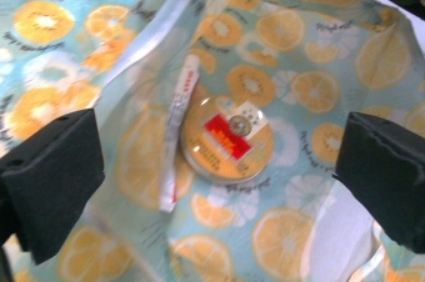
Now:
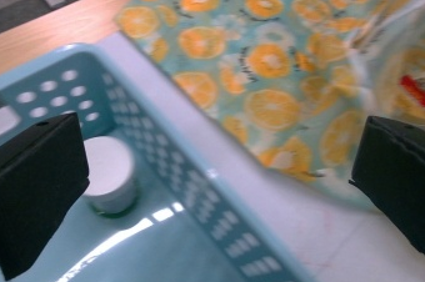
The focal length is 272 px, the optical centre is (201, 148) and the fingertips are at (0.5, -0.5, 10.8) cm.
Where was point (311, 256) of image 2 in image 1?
out of view
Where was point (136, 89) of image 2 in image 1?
out of view
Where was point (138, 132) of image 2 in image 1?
out of view
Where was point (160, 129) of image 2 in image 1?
out of view
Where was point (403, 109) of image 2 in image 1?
[210, 168]
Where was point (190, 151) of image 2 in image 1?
out of view
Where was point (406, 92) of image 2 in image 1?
[215, 142]
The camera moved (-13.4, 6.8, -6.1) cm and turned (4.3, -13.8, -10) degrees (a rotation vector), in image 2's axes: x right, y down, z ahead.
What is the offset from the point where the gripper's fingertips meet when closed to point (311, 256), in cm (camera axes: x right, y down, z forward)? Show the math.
In image 1: out of view, so can't triangulate
Depth by eye ≈ 20.5 cm
Right of the camera = (x − centre x) × depth ÷ focal length = (311 − 201) × 20.5 ÷ 272 = 8.3 cm
Down from the camera = (y − centre y) × depth ÷ focal length = (256 − 148) × 20.5 ÷ 272 = 8.1 cm
Offset = (right, down, depth) − fingertips = (8.3, 8.1, 20.5) − (0.5, -0.5, 10.8) = (7.8, 8.6, 9.7) cm
Would the fingertips close on that exact spot? no
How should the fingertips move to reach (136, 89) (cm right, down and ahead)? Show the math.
In image 1: out of view, so can't triangulate
Depth by eye ≈ 16.2 cm
Right of the camera = (x − centre x) × depth ÷ focal length = (136 − 201) × 16.2 ÷ 272 = -3.9 cm
Down from the camera = (y − centre y) × depth ÷ focal length = (89 − 148) × 16.2 ÷ 272 = -3.5 cm
Offset = (right, down, depth) − fingertips = (-3.9, -3.5, 16.2) − (0.5, -0.5, 10.8) = (-4.4, -3.0, 5.4) cm
Would the fingertips close on that exact spot? no
